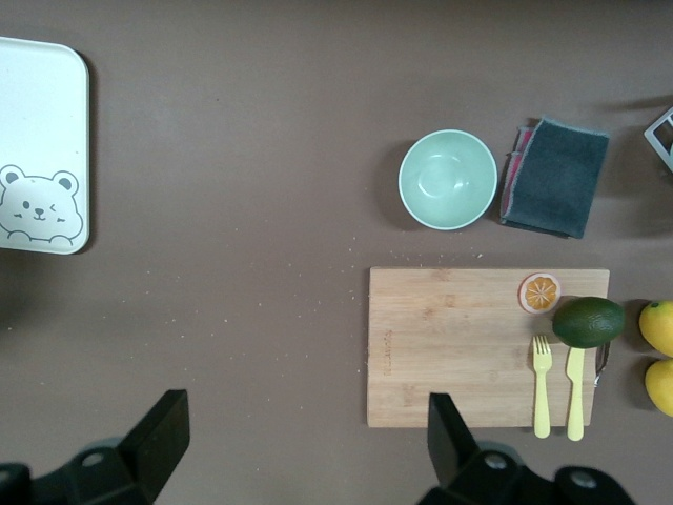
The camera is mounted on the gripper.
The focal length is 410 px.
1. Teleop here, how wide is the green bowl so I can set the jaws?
About 4.6 in
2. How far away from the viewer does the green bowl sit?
About 20.6 in
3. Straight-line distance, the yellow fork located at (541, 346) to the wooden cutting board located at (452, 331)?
About 4.9 in
